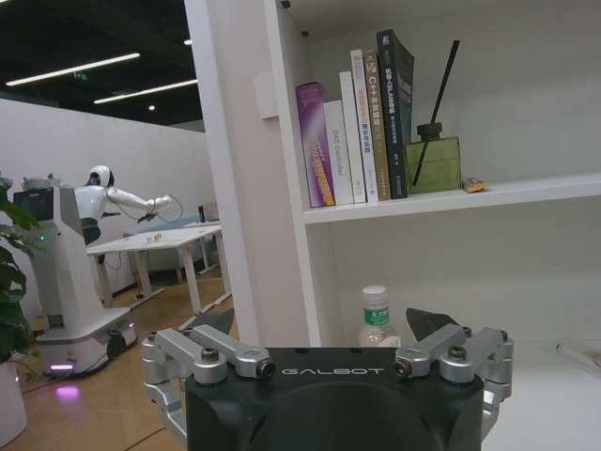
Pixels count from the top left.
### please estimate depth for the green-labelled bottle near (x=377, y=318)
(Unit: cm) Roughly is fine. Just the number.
61

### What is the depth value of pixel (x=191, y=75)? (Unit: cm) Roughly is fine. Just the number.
590

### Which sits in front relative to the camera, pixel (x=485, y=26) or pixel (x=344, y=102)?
pixel (x=344, y=102)

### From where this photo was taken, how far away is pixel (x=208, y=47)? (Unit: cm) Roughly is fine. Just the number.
82

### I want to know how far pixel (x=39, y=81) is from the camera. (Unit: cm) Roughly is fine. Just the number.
592

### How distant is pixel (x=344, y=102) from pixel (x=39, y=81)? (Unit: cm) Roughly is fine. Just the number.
719

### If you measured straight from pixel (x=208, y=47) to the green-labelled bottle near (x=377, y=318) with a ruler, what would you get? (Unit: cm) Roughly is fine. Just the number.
68

